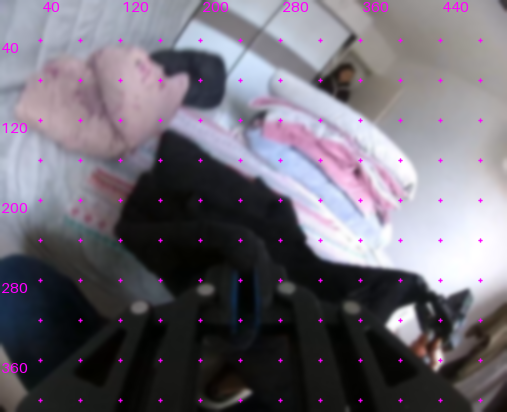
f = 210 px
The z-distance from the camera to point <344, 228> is 94cm.
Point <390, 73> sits 223cm from the camera.
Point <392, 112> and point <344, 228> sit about 224cm from each other.
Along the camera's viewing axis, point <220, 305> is 7cm out.
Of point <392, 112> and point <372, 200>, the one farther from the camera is point <392, 112>.
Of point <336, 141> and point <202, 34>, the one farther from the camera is point <202, 34>.
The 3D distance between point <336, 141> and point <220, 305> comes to 90cm.
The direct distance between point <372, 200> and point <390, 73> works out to 279cm.
